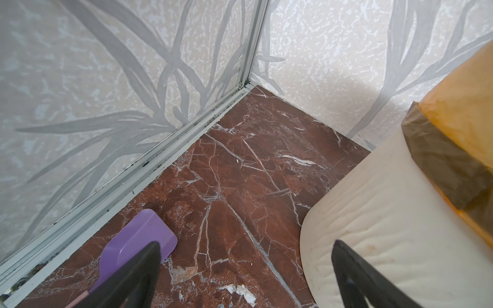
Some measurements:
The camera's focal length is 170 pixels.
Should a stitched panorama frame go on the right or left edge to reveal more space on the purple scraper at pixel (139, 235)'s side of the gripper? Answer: Left
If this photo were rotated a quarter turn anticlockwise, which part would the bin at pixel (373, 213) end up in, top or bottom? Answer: Top
